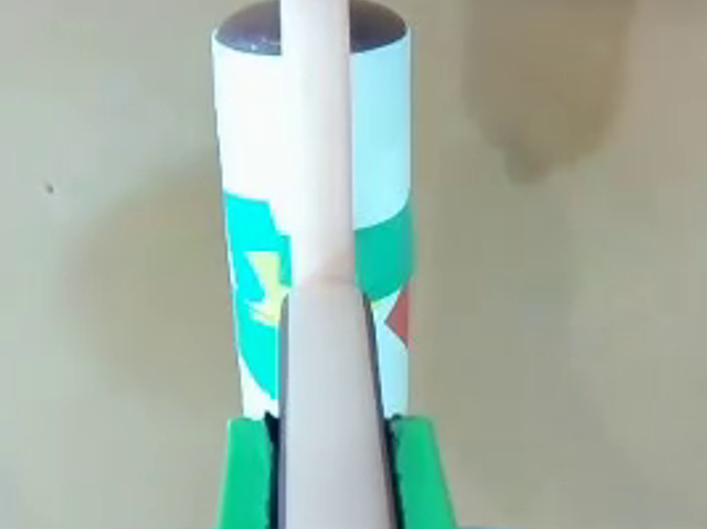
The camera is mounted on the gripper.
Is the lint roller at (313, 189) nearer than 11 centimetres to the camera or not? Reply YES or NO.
NO
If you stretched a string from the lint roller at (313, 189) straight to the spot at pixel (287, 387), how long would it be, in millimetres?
40
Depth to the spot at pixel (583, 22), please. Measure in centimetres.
27.8
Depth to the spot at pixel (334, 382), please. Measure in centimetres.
14.6
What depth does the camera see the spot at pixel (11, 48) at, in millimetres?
412
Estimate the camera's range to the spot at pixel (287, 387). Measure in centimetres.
15.0
